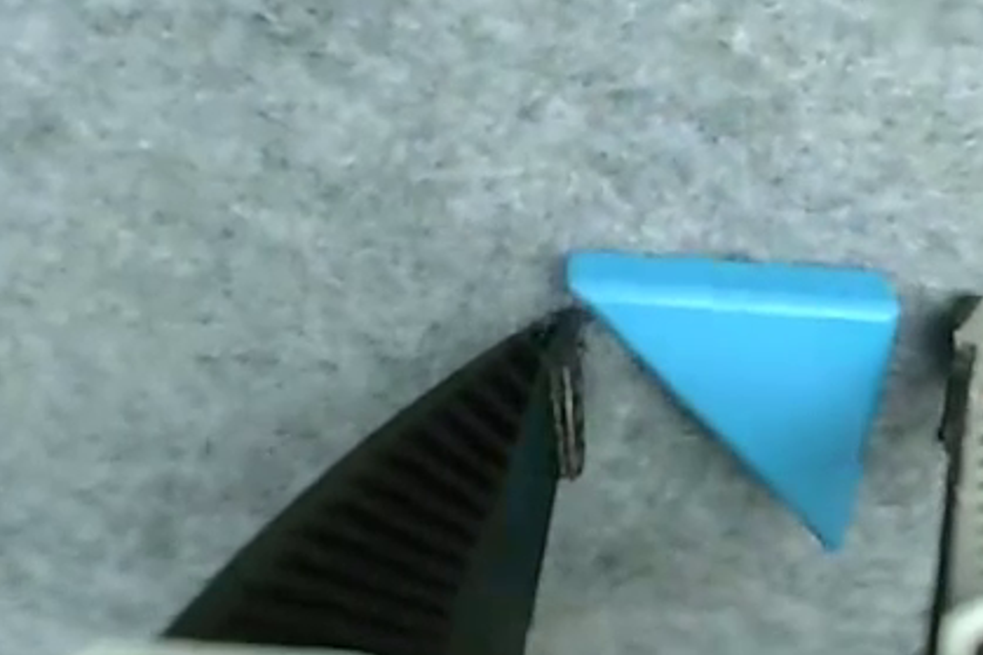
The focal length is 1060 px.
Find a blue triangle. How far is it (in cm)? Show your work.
Location: (770, 353)
Opposite edges: (694, 412), (835, 268)
Span in pixels = sqrt((835 - 694)^2 + (412 - 268)^2) = 202 px
True span: about 2.2 cm
Depth = focal length * true span / span in pixels = 1060 * 2.2 / 202 = 11.5 cm
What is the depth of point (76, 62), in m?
0.11
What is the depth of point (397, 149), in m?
0.11
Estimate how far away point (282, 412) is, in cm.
12.6
